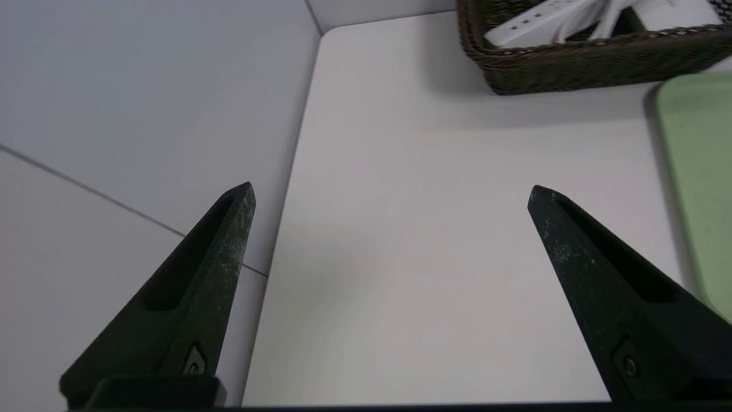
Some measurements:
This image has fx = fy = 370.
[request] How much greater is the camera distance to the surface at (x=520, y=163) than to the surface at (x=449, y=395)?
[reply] 7.7 cm
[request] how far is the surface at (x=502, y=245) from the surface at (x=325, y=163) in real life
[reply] 24.3 cm
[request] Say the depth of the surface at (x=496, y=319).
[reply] 35.5 cm
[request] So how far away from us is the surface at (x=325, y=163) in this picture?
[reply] 48.9 cm
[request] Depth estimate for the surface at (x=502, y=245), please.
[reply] 38.3 cm
